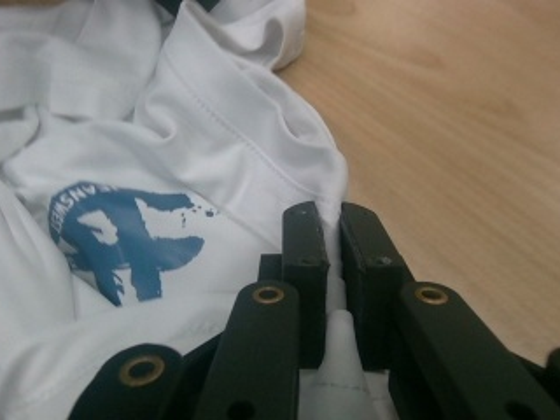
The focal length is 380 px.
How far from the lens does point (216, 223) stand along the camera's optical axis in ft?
0.336

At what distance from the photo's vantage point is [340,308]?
0.085 m

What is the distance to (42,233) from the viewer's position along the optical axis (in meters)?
0.102

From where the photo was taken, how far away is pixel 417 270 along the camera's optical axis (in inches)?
4.66

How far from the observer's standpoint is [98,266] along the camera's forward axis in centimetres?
9.9

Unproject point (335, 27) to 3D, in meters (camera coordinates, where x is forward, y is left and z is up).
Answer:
(0.172, -0.025, 0.083)

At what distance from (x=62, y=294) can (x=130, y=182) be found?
0.113ft

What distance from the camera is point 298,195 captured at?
0.104 metres

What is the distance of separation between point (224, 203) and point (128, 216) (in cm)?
2.5

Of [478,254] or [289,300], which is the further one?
[478,254]

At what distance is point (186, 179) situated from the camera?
0.109 metres

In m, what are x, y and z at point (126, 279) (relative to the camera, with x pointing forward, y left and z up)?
(0.096, 0.038, -0.017)

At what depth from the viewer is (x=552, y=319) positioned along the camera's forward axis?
0.108m

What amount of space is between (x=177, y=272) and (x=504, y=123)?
5.04 inches

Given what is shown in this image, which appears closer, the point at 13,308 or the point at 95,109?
the point at 13,308

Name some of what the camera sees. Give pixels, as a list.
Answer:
- hem [329, 251]

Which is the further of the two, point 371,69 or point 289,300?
point 371,69

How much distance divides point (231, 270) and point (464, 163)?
0.092 metres
